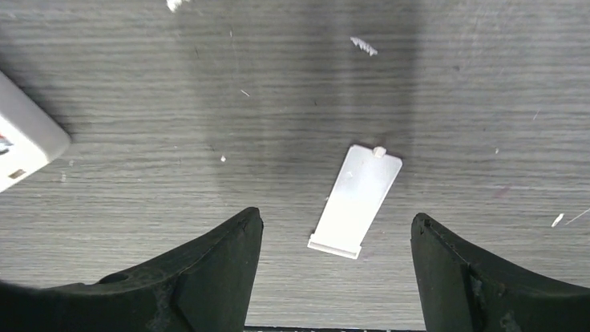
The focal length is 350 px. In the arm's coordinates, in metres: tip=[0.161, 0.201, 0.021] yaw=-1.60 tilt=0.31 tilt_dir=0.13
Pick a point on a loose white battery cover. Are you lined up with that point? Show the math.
Loose white battery cover: pixel (357, 199)
Going straight down, the gripper lands at: (337, 198)
Gap right in the picture ≈ 0.009 m
Gap up in the picture ≈ 0.000 m
Picture right, in the arm's axes = (cos(yaw), sin(yaw)) = (cos(-1.60), sin(-1.60)) = (-0.029, -1.000)
Picture up, in the arm's axes = (-sin(yaw), cos(yaw)) = (1.000, -0.029)
Move = gap right * picture right + gap up * picture up = 0.009 * (-0.029, -1.000) + 0.000 * (1.000, -0.029) = (0.000, -0.009) m
Target = tip + move = (0.161, 0.201) + (0.000, -0.009) = (0.161, 0.192) m
Length of the move = sqrt(0.000^2 + (-0.009)^2) = 0.009 m
Lined up (within 0.02 m)? 0.009 < 0.02, so yes
